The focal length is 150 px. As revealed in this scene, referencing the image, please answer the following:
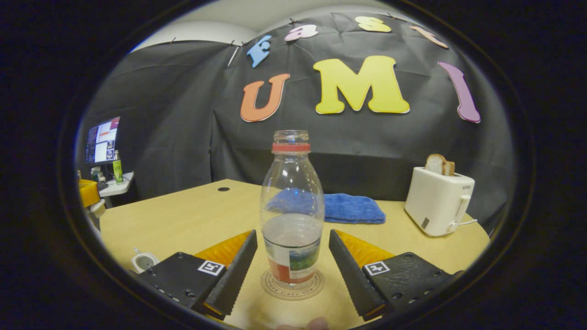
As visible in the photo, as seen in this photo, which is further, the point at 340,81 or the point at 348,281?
the point at 340,81

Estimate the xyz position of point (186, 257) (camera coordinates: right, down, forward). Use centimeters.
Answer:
(-7.1, 6.1, 7.0)

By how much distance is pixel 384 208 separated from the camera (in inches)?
17.07

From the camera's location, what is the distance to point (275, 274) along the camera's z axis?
0.485ft

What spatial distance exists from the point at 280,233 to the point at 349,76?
687mm

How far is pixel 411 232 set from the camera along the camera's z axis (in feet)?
0.851

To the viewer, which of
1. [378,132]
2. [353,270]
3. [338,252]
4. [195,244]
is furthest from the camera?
[378,132]

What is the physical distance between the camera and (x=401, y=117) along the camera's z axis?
404 mm

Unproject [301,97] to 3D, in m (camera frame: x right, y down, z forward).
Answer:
(0.046, -0.417, 0.592)

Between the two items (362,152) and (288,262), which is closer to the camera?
(288,262)

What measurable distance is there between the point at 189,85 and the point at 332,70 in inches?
34.83

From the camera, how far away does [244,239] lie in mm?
129

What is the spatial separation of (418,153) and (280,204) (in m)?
0.571

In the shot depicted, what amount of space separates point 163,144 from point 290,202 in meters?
0.977

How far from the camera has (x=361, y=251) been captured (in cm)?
9.8

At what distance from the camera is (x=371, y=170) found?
0.518m

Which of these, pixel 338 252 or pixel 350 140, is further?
pixel 350 140

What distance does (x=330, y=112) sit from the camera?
0.547 meters

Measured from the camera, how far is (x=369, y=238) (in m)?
0.273

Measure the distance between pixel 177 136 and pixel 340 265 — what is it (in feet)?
3.329

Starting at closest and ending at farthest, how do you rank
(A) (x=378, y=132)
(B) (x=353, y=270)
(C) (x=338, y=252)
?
(B) (x=353, y=270), (C) (x=338, y=252), (A) (x=378, y=132)

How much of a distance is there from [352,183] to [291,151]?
0.516 metres

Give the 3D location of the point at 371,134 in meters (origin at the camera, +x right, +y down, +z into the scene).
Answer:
(0.303, -0.188, 0.487)
